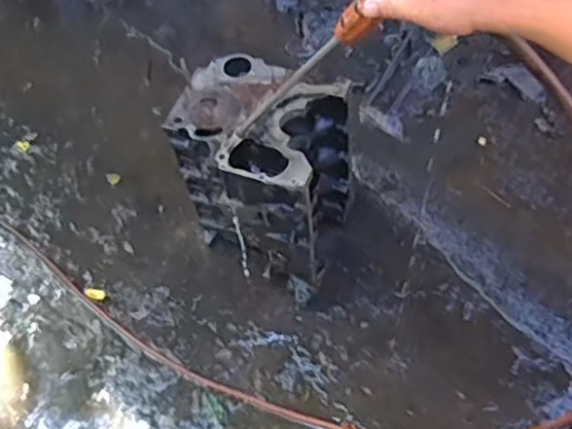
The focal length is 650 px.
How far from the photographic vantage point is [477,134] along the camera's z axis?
1784mm

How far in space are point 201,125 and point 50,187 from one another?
69.6cm

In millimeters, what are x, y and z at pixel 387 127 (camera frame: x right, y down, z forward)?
(282, -238, 1805)

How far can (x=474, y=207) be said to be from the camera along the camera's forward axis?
1640 millimetres

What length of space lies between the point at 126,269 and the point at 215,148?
1.672 feet

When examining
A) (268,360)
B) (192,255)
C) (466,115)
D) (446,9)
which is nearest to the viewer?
(446,9)

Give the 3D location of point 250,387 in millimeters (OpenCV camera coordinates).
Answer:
(-79, 386, 1429)

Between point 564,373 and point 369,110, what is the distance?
0.844m

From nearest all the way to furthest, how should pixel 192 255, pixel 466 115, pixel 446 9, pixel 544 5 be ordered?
pixel 544 5 < pixel 446 9 < pixel 192 255 < pixel 466 115

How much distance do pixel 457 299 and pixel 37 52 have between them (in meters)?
1.477

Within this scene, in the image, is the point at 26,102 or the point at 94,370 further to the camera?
the point at 26,102

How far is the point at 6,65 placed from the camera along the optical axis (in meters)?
2.012

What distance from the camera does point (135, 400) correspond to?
1.427m

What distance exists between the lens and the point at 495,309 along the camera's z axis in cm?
149.3

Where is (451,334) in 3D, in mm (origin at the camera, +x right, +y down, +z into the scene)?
(379, 274, 1471)

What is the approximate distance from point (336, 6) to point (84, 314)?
119.7 cm

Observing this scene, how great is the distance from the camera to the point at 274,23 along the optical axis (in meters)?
2.039

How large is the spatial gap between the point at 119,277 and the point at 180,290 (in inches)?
6.21

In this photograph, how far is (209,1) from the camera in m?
2.143

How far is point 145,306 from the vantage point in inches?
60.72

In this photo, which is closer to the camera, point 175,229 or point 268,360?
point 268,360

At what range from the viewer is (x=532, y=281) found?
1.507 m
